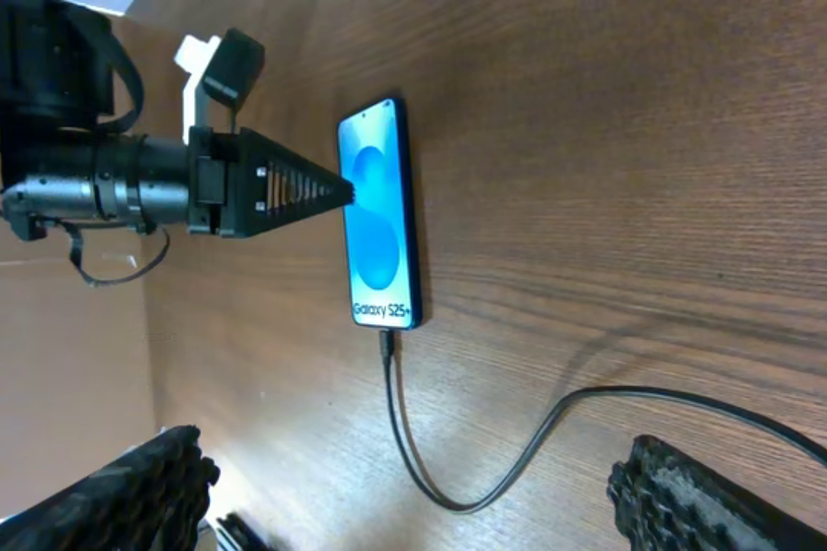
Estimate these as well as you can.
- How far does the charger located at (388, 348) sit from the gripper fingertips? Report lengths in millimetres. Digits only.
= 275
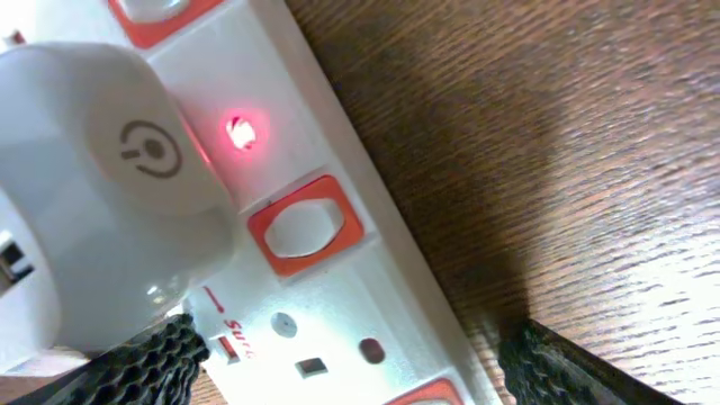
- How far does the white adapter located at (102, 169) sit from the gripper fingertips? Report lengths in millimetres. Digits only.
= 70
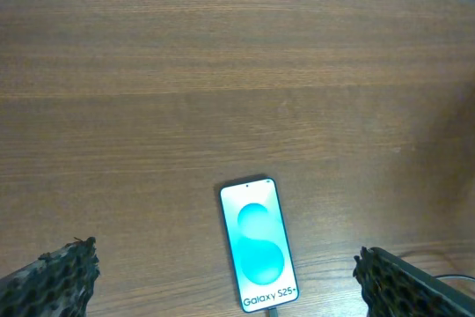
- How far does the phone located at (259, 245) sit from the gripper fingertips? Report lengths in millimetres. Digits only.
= 280
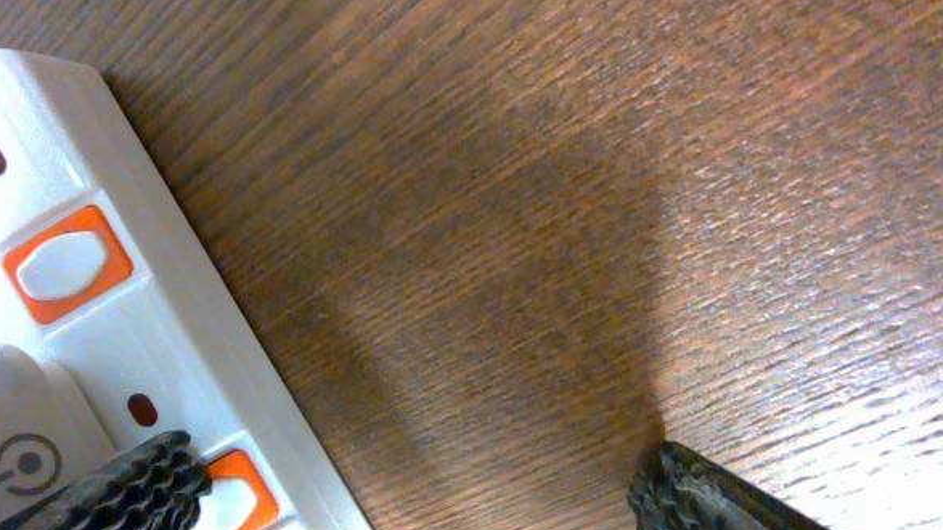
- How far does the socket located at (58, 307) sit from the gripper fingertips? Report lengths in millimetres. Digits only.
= 73
